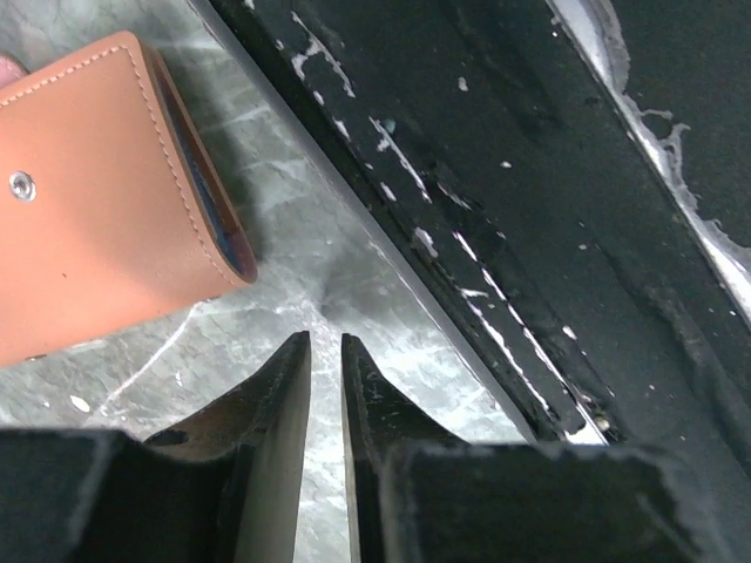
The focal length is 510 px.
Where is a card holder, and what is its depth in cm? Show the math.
Location: (59, 202)
Opposite edges: (8, 57), (105, 334)
Size in pixels = √((105 − 8)² + (334 − 57)²) = 293 px
Physical size ≈ 8.7 cm
Distance = focal length × physical size / size in pixels = 510 × 8.7 / 293 = 15.1 cm
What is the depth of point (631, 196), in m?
0.134
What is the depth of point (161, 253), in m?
0.143
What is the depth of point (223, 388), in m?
0.181
